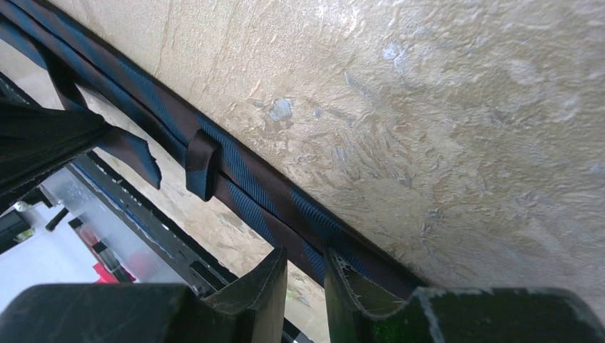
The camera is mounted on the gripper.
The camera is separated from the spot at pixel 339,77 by 9.6 cm.
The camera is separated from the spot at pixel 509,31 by 6.4 cm.
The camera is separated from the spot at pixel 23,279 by 209.6 cm.
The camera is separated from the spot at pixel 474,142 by 8.2 cm.
